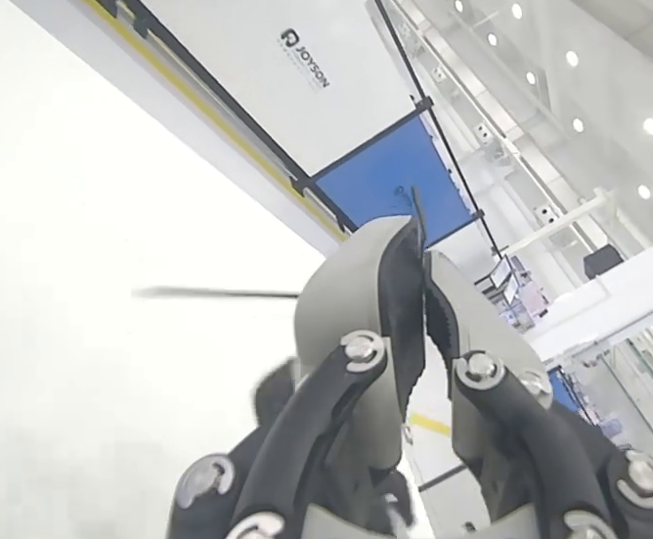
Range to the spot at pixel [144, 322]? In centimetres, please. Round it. 36
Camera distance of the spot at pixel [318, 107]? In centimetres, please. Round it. 247
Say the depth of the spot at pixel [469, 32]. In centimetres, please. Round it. 658
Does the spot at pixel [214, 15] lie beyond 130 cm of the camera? yes
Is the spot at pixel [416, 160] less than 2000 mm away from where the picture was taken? no
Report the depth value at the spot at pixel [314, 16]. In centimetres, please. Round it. 208
